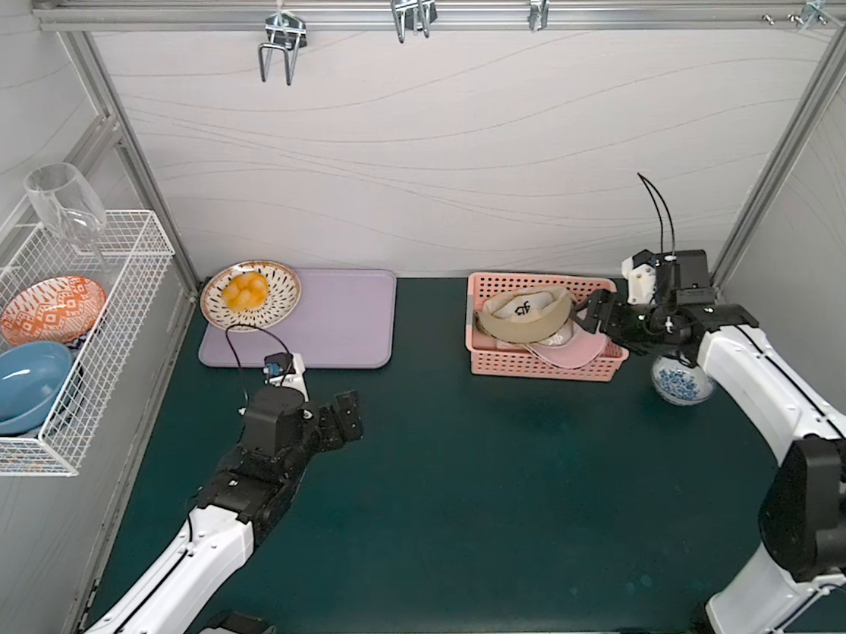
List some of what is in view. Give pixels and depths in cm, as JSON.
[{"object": "clear drinking glass", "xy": [79, 213], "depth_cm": 69.9}, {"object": "double wire metal hook", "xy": [285, 30], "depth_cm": 79.4}, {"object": "small metal hook", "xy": [539, 19], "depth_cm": 79.3}, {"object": "yellow fruit pieces", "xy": [249, 290], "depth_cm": 116.0}, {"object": "horizontal aluminium rail", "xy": [87, 9], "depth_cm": 81.4}, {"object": "orange patterned bowl", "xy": [64, 308], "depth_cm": 72.9}]
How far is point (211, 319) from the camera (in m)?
1.115
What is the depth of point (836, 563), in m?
0.487
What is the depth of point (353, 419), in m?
0.750
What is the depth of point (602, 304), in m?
0.829
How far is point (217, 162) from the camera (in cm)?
102.7
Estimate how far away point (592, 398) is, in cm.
104.7
